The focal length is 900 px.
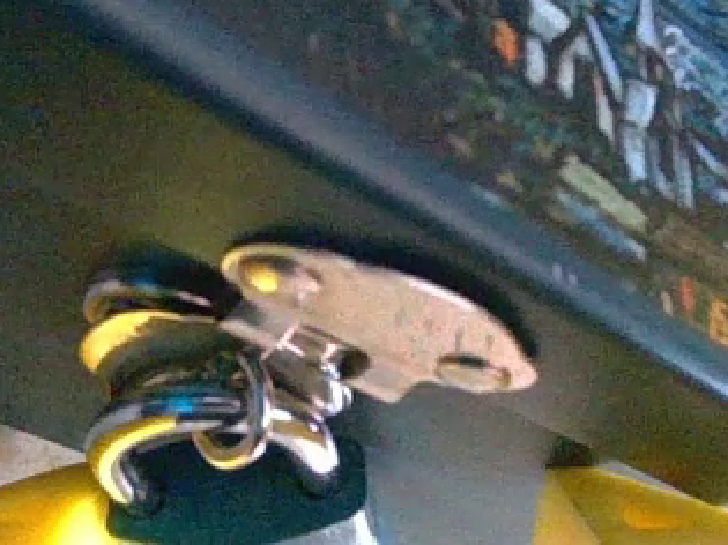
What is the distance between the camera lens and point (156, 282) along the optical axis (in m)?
0.068

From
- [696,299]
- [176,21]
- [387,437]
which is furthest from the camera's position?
[387,437]

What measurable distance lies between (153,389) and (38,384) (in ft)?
0.071

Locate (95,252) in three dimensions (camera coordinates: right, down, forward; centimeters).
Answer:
(-2.0, -0.1, 6.6)

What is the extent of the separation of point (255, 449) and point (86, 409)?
28 millimetres

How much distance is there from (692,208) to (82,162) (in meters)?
0.044

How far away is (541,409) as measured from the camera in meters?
0.071

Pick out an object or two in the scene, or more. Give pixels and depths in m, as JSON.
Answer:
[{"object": "hasp", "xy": [377, 326], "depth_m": 0.062}]

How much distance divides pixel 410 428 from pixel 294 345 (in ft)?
0.071

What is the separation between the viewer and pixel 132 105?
4.7 cm

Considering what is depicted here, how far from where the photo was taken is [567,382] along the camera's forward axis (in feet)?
0.217

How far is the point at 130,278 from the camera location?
6.7 centimetres

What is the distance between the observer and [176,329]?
2.82 inches

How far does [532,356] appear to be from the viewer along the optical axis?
0.208ft

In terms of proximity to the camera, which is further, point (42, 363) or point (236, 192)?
point (42, 363)

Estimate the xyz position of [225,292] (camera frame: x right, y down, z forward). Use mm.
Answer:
(-10, 1, 68)

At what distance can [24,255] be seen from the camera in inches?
2.62

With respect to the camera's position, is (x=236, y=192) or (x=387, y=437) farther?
(x=387, y=437)
